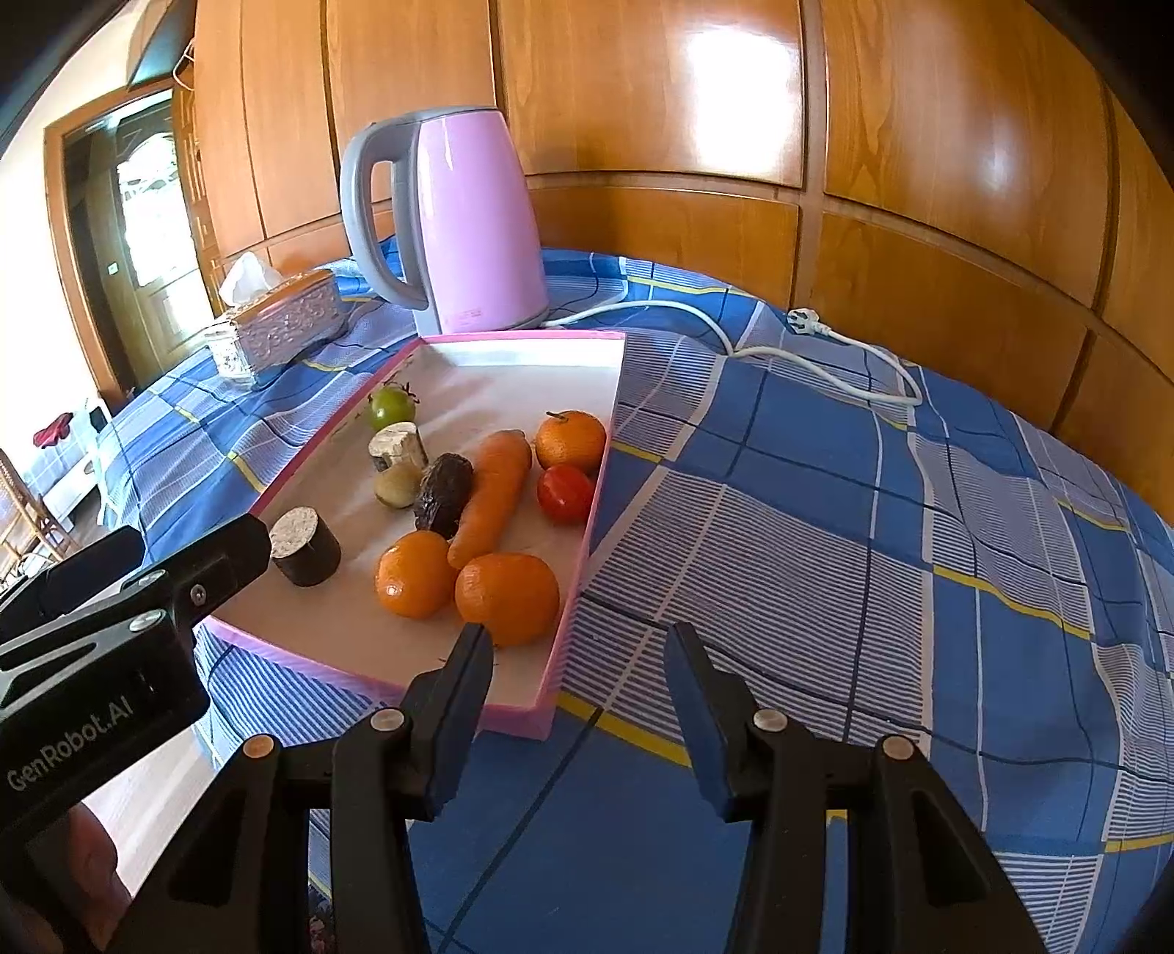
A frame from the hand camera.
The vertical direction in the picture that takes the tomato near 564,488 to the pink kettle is up.
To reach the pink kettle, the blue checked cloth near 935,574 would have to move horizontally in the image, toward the left.
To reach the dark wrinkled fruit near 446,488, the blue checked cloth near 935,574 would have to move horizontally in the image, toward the left.
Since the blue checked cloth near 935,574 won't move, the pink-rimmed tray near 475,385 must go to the right in the image to meet it.
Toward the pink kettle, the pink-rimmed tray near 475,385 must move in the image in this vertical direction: up.
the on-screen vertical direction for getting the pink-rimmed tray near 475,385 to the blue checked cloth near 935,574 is down
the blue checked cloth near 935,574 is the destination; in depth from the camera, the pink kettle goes closer
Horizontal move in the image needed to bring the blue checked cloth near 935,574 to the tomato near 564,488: left.
